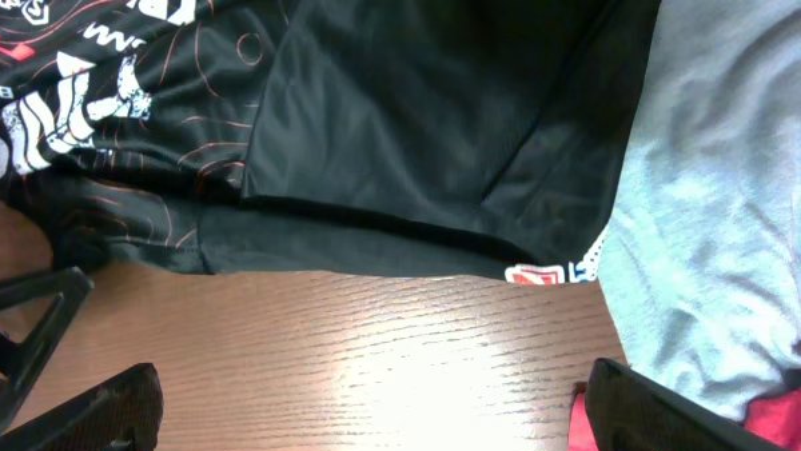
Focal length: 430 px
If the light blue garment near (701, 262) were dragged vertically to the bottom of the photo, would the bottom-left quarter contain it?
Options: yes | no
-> no
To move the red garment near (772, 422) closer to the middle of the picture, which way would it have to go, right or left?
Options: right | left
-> left
